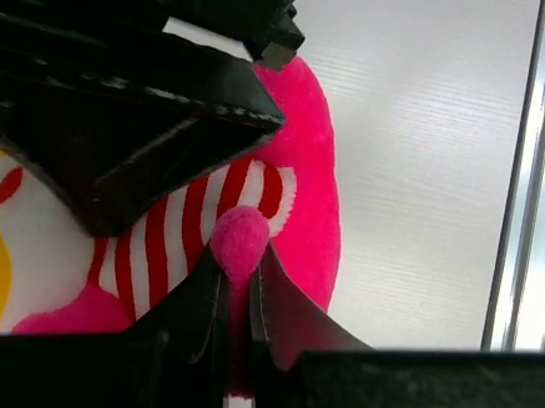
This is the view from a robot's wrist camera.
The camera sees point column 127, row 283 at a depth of 5.9 in.
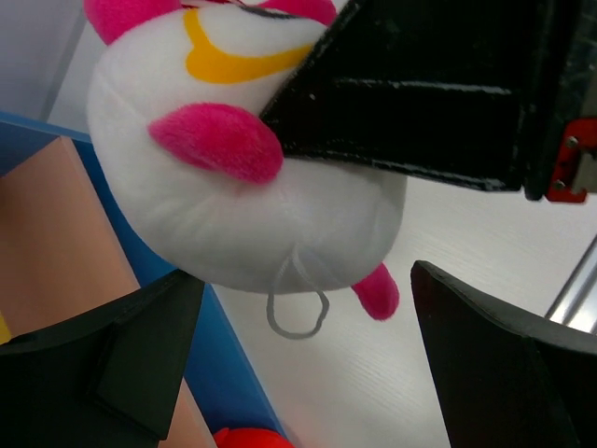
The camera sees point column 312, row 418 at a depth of 18.1 in.
